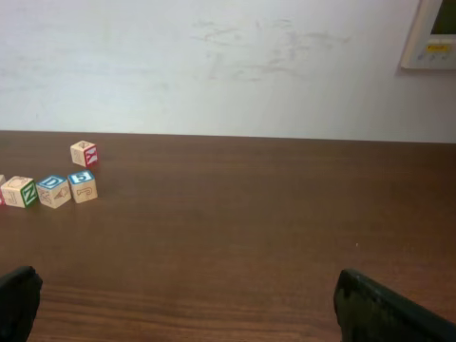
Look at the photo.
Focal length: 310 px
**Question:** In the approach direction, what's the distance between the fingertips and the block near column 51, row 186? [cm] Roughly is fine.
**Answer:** approximately 28 centimetres

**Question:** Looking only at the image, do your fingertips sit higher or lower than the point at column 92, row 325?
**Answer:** higher

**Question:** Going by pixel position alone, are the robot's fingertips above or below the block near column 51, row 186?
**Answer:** below

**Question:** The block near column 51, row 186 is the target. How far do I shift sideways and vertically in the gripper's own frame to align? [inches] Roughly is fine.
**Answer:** 7 inches left; 5 inches down

